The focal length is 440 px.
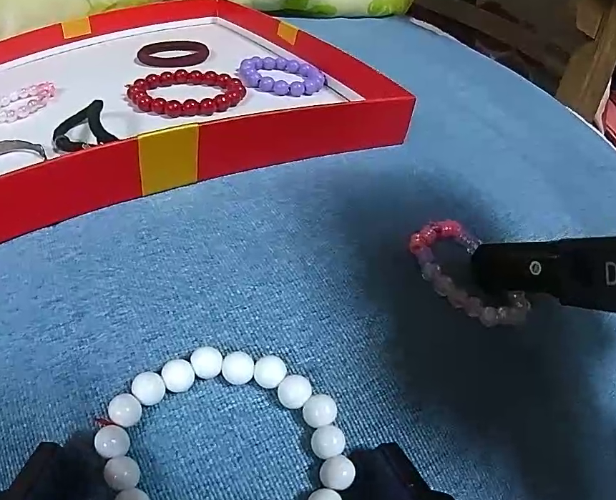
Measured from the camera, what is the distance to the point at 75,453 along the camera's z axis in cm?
9.8

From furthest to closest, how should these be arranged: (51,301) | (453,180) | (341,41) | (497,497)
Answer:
(341,41) → (453,180) → (51,301) → (497,497)

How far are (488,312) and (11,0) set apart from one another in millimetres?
425

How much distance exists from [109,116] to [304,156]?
4.40 inches

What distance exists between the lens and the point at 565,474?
0.393 feet

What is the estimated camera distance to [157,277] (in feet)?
0.481

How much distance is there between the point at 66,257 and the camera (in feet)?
0.483

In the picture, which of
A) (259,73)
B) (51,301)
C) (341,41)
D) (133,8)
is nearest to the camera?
(51,301)

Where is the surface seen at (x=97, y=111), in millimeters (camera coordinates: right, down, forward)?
(-99, -73, 192)

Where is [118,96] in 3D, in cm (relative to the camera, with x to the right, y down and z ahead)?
(-11.1, -10.0, 24.3)

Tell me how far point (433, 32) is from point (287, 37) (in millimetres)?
323

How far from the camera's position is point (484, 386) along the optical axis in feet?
0.453

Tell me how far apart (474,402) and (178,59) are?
274 mm

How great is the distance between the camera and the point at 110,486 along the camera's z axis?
3.64 inches

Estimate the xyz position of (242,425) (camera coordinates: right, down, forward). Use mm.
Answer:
(-17, 49, 114)

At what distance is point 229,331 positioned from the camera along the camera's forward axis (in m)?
0.135

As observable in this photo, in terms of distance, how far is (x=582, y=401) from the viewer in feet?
0.467

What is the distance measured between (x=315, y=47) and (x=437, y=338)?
0.226m

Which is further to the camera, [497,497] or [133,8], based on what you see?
[133,8]

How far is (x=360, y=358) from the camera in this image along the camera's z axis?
0.450 ft

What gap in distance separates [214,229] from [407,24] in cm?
50.8

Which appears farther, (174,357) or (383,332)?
(383,332)

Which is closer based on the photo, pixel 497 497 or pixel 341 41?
pixel 497 497
